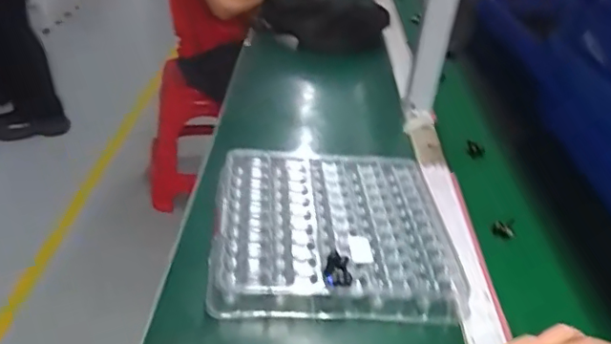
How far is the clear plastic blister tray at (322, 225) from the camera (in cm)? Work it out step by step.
Edges: (208, 273), (466, 281)
Real span ≈ 30.4 cm
Span in the image = √((466 − 208)² + (281 − 273)²) = 258 px
Focal length ≈ 560 px
Depth = focal length × real span / span in the image = 560 × 30.4 / 258 = 66.0 cm
